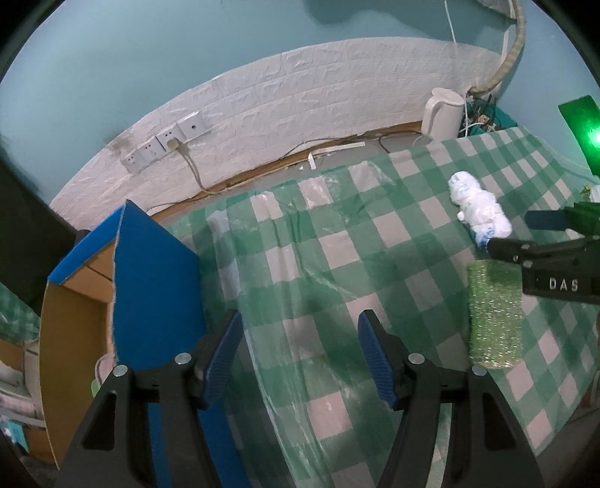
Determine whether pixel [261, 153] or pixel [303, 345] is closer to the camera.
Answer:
Pixel [303, 345].
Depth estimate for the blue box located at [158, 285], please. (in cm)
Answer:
15.6 centimeters.
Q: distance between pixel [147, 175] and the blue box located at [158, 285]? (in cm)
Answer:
74.6 centimeters.
